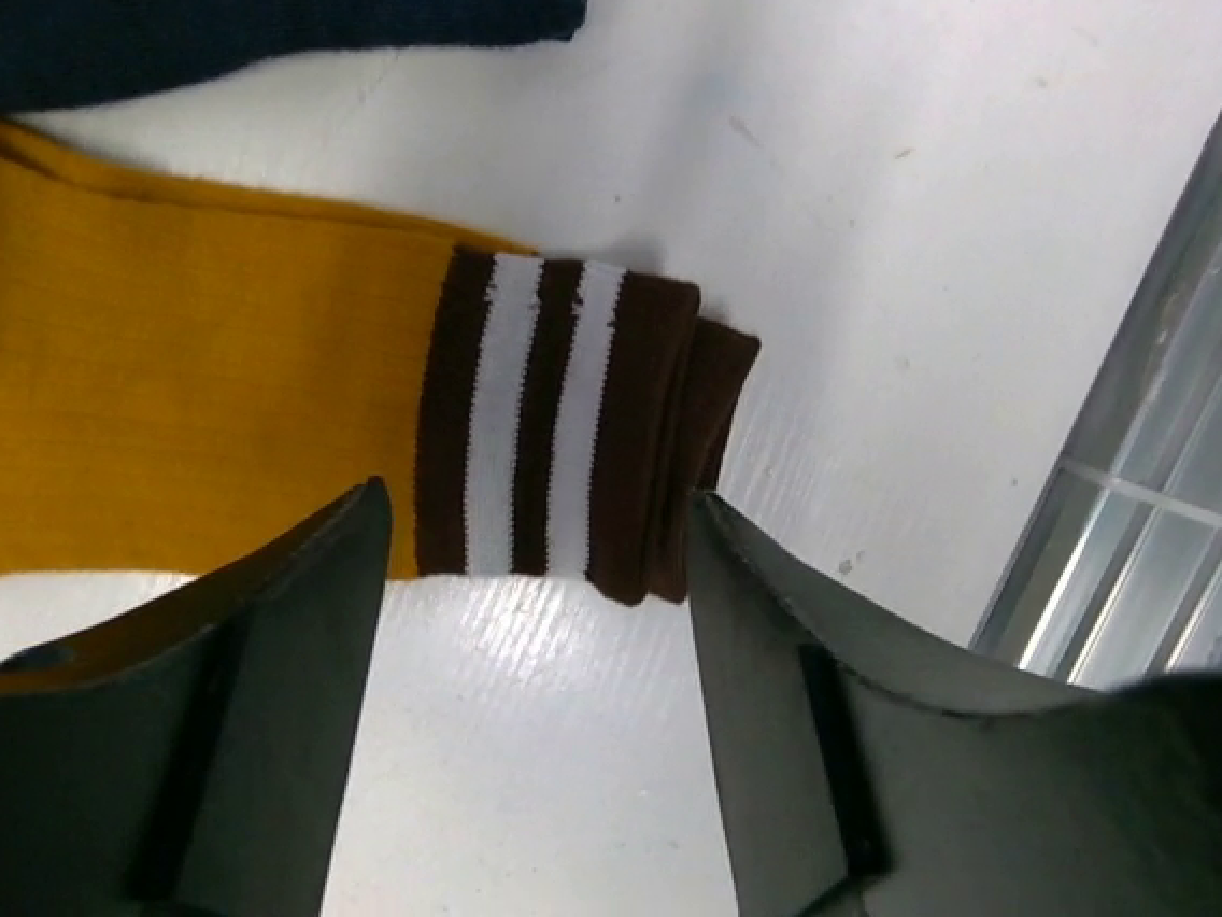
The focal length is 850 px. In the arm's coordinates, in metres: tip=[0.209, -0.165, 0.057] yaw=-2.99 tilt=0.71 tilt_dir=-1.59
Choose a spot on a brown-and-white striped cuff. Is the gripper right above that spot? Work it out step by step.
Brown-and-white striped cuff: at (564, 431)
Going straight down, the gripper lands at: (516, 448)
Error right in the image ≈ 0.012 m
Error up in the image ≈ 0.004 m
Image right, in the arm's axes = (cos(yaw), sin(yaw)) = (cos(-2.99), sin(-2.99)) = (-0.989, -0.151)
Image up, in the arm's axes = (-sin(yaw), cos(yaw)) = (0.151, -0.989)
Move = error right × image right + error up × image up = 0.012 × (-0.989, -0.151) + 0.004 × (0.151, -0.989) = (-0.011, -0.006) m
New position = tip + move = (0.209, -0.165) + (-0.011, -0.006) = (0.198, -0.171) m
Length of the move = √((-0.011)² + (-0.006)²) = 0.013 m
Lined up (within 0.02 m)? 0.013 < 0.02, so yes
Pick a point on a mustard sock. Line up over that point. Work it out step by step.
Mustard sock: at (145, 369)
Going straight down, the gripper lands at: (516, 448)
Error right in the image ≈ -0.078 m
Error up in the image ≈ 0.019 m
Image right, in the arm's axes = (cos(yaw), sin(yaw)) = (cos(-2.99), sin(-2.99)) = (-0.989, -0.151)
Image up, in the arm's axes = (-sin(yaw), cos(yaw)) = (0.151, -0.989)
Move = error right × image right + error up × image up = -0.078 × (-0.989, -0.151) + 0.019 × (0.151, -0.989) = (0.080, -0.007) m
New position = tip + move = (0.209, -0.165) + (0.080, -0.007) = (0.289, -0.172) m
Length of the move = √(0.080² + (-0.007)²) = 0.080 m
Already lined up (within 0.02 m)? 0.080 ≥ 0.02, so no
